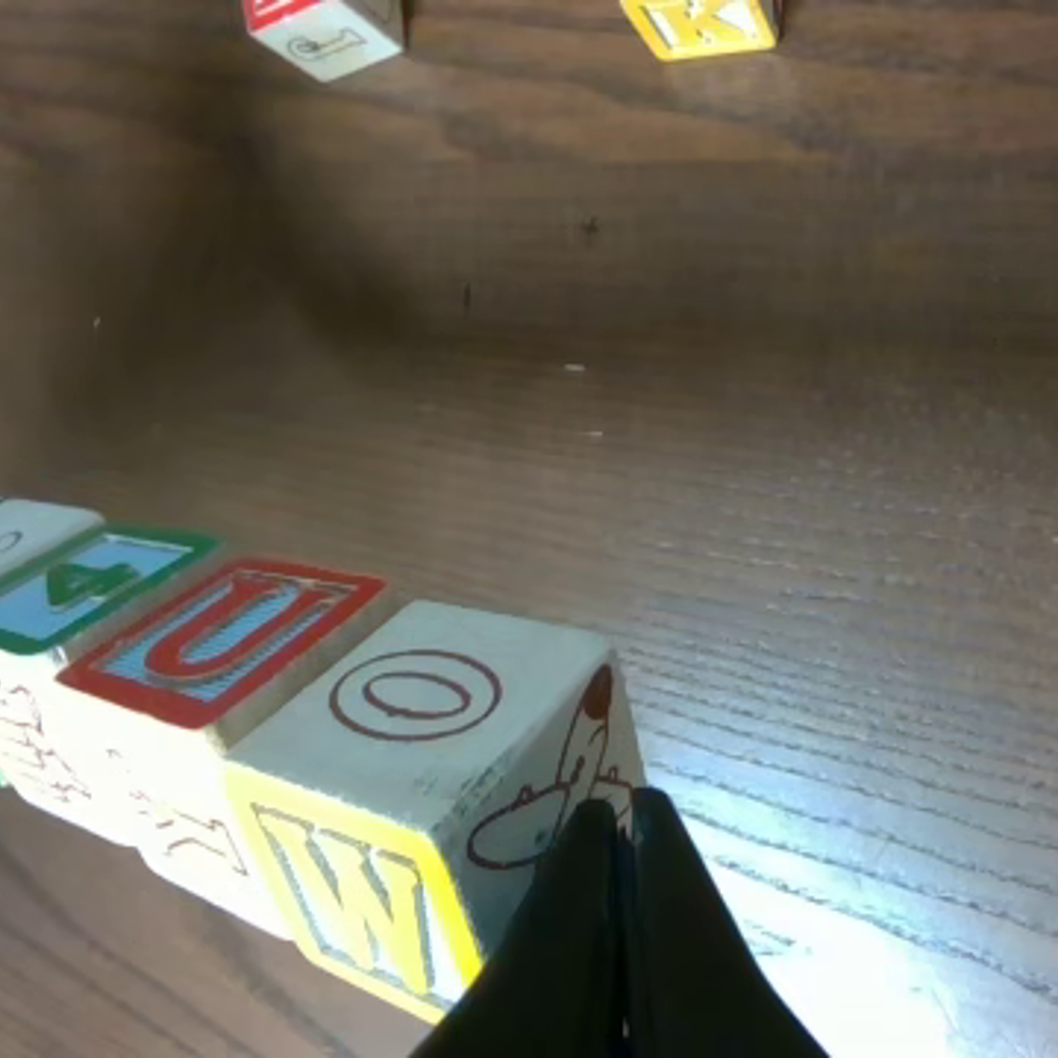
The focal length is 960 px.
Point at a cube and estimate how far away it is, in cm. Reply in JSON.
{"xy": [415, 774], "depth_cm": 8.9}
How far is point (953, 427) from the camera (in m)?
0.204
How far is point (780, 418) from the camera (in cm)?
21.9
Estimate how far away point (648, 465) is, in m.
0.232
